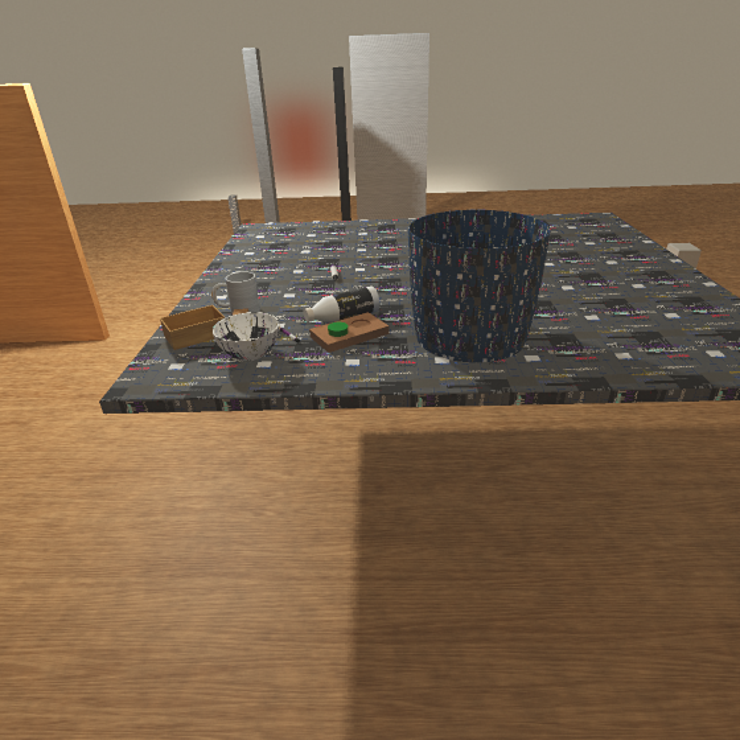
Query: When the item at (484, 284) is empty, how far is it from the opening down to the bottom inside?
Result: Around 22 centimeters.
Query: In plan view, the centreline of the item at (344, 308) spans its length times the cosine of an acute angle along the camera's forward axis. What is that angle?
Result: Around 63°.
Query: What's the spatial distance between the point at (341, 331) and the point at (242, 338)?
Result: Around 21 centimeters.
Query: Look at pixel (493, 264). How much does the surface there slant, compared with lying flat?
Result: Around 89°.
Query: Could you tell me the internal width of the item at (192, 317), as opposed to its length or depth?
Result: Around 7 centimeters.
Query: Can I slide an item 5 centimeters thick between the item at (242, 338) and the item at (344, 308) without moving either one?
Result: Yep.
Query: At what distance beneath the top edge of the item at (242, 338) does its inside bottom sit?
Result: Around 6 centimeters.
